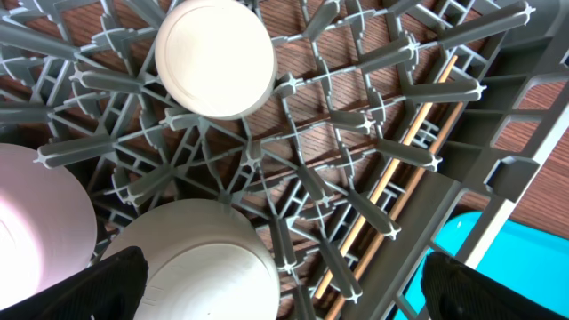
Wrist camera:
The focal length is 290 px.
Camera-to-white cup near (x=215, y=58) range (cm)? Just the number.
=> 13.7
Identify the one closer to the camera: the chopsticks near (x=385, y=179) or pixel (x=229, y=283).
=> pixel (x=229, y=283)
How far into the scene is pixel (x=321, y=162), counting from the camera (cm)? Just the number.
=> 26.8
